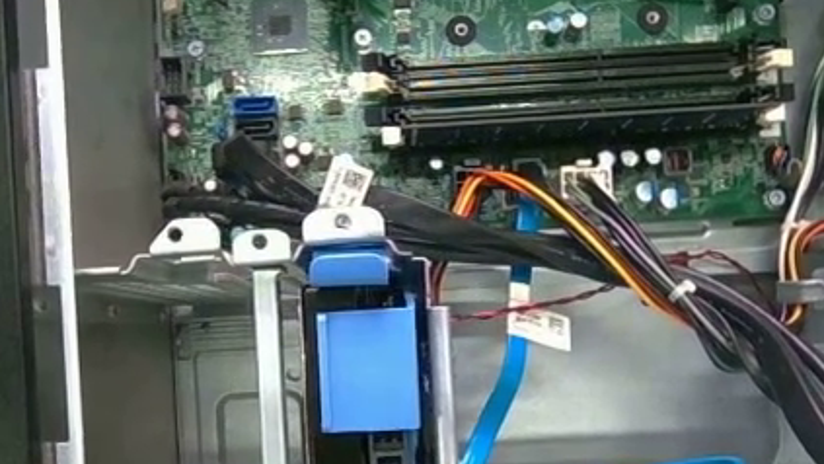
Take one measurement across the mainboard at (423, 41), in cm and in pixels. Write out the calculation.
Physical size ≈ 24.2 cm
Edge pixels: (160, 41), (780, 41)
Size in the image = 780 - 160 = 620 px
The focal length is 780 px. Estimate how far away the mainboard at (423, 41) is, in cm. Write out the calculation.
Depth = focal length × physical size / size in the image = 780 × 24.2 / 620 = 30.4 cm
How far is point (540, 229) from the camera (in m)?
0.270
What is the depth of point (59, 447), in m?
0.157
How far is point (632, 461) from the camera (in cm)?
32.1
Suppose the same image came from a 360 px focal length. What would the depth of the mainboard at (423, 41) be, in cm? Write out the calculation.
Depth = focal length × physical size / size in the image = 360 × 24.2 / 620 = 14.1 cm
